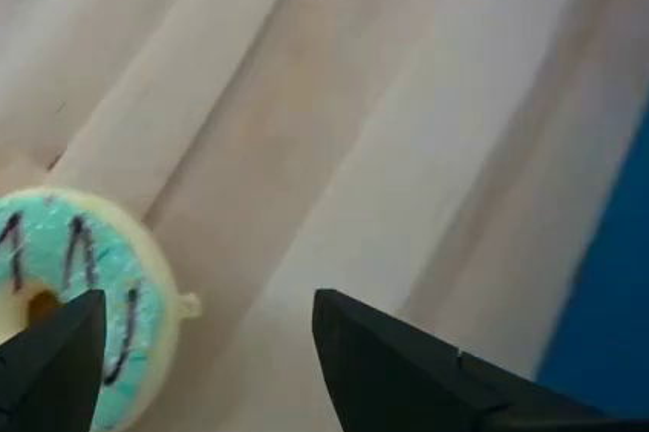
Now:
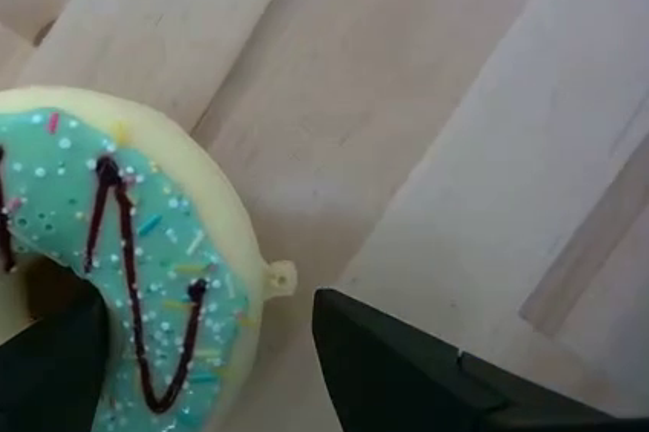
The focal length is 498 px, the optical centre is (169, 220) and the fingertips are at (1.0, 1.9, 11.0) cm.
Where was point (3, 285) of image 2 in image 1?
[13, 299]
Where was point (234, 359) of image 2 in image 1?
[159, 345]
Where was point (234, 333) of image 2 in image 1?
[157, 325]
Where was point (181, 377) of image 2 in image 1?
[123, 358]
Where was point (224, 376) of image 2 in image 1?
[152, 357]
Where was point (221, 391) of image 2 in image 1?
[149, 368]
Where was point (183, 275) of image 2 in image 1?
[123, 284]
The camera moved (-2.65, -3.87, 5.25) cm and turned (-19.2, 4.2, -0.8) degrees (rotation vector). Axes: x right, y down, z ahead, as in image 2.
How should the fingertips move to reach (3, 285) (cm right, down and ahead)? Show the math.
Match in image 1: (13, 299)
Lens distortion: small
Corrected for the turn = (13, 299) rotated by (19.2, -4.2, 0.8) degrees = (-29, 128)
Disparity in y = 128 - 285 = -157 px
Pixels from centre = 128 - 220 = -92 px
Depth = (focal length * move down - pixels from centre * move ahead) / disparity = (498 * (-3.87) - (-92) * 5.25) / (-157) = (-1927.26 - (-483)) / (-157) = -1444.26 / (-157) = 9.2 cm
Right of the camera = (x - centre x) * depth / focal length = (3 - 169) * 9.2 / 498 = -3.1 cm
Down from the camera = (y - centre y) * depth / focal length = (285 - 220) * 9.2 / 498 = 1.2 cm
Offset = (right, down, depth) - fingertips = (-3.1, 1.2, 9.2) - (1.0, 1.9, 11.0) = (-4.1, -0.7, -1.8) cm
Between the fingers? maybe
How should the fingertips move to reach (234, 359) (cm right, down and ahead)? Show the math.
Match in image 1: (159, 345)
Lens distortion: small
Corrected for the turn = (159, 345) rotated by (19.2, -4.2, 0.8) degrees = (122, 175)
Disparity in y = 175 - 359 = -184 px
Pixels from centre = 175 - 220 = -45 px
Depth = (focal length * move down - pixels from centre * move ahead) / disparity = (498 * (-3.87) - (-45) * 5.25) / (-184) = (-1927.26 - (-236.25)) / (-184) = -1691.01 / (-184) = 9.2 cm
Right of the camera = (x - centre x) * depth / focal length = (234 - 169) * 9.2 / 498 = 1.2 cm
Down from the camera = (y - centre y) * depth / focal length = (359 - 220) * 9.2 / 498 = 2.6 cm
Offset = (right, down, depth) - fingertips = (1.2, 2.6, 9.2) - (1.0, 1.9, 11.0) = (0.2, 0.7, -1.8) cm
Between the fingers? yes
